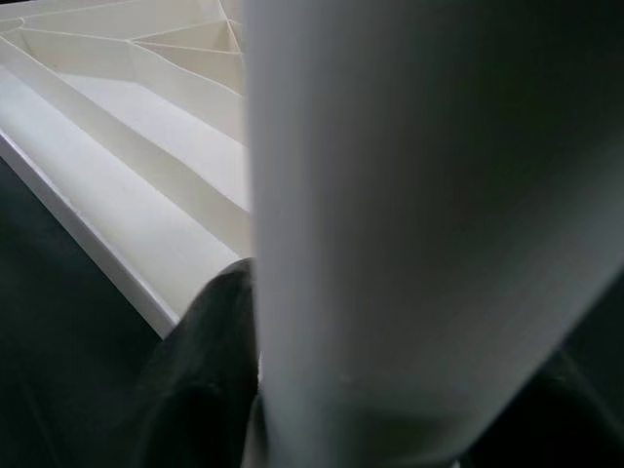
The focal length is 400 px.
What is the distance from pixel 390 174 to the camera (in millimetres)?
61

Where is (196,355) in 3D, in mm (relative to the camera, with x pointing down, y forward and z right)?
(20, 62, -18)

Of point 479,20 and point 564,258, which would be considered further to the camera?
point 564,258

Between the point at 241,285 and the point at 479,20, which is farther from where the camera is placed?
the point at 241,285

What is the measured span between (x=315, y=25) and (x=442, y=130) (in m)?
0.027

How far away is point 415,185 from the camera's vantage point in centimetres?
6.0

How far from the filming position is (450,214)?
6.0 cm

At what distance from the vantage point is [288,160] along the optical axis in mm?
77

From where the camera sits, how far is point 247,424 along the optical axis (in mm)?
66

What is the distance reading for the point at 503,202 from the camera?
61 mm

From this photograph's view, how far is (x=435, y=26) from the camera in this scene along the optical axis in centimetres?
5.4

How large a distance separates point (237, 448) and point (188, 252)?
10.8 centimetres

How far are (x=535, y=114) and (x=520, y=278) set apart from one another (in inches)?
1.12

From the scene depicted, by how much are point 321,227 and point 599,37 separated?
0.047 m

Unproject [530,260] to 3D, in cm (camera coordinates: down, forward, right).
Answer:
(0.5, 6.9, 3.9)

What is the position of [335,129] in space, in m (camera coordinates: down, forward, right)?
(-0.016, 0.064, 0.004)

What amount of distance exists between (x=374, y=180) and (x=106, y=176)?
169 mm

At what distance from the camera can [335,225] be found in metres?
0.067

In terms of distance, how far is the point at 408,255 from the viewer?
63 millimetres
